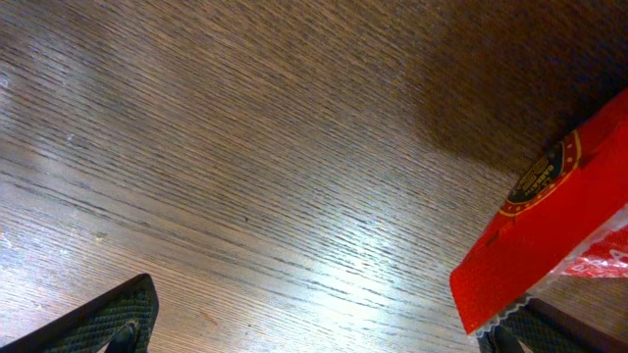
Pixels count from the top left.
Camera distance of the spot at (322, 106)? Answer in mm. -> 105
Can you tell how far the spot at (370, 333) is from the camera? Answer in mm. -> 166
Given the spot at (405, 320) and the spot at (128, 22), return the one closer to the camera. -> spot at (128, 22)
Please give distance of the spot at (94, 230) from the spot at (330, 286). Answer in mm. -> 105
